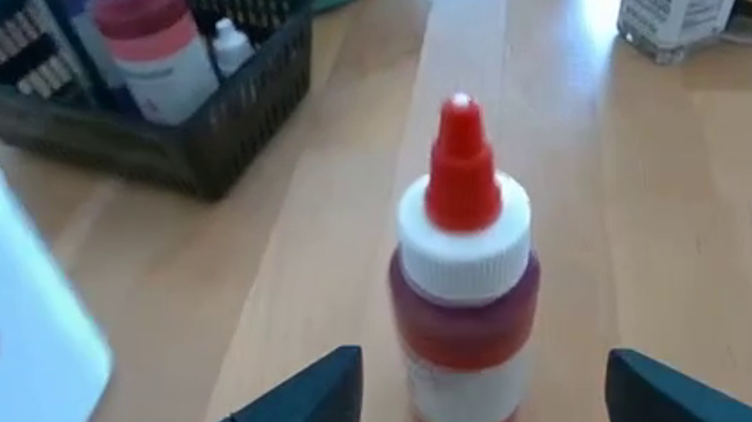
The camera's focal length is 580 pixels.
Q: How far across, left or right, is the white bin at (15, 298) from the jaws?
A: Something like 12.2 cm to the left.
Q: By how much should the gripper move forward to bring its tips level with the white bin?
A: Approximately 4.7 cm.
